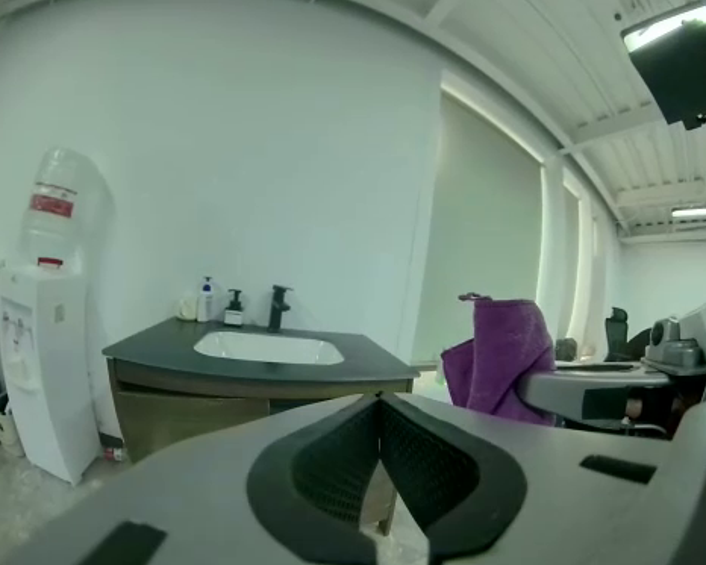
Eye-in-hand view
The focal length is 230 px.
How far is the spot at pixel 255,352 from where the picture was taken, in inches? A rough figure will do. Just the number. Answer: 31
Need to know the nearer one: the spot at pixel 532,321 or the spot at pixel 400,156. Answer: spot at pixel 532,321
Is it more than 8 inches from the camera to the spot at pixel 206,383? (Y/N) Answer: Y
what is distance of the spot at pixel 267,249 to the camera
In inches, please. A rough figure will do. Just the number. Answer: 37
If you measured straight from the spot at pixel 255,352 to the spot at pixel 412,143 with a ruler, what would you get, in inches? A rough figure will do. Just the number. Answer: 51
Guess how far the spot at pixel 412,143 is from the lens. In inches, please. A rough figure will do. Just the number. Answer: 45
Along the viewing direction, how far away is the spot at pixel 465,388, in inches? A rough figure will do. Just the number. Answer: 7
